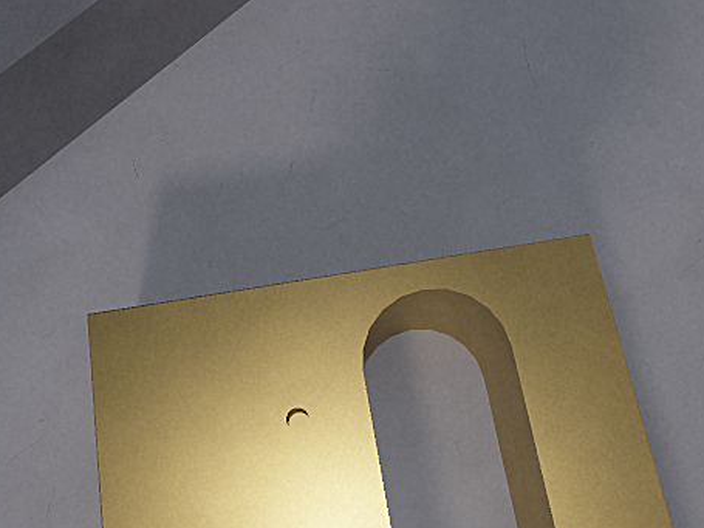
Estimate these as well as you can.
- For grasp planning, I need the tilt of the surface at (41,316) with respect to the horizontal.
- About 0 deg.
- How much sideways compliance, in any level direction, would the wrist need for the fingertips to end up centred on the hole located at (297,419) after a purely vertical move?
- About 5.1 cm.
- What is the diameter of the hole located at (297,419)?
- About 0.6 cm.
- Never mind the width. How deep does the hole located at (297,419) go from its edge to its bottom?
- About 0.9 cm.
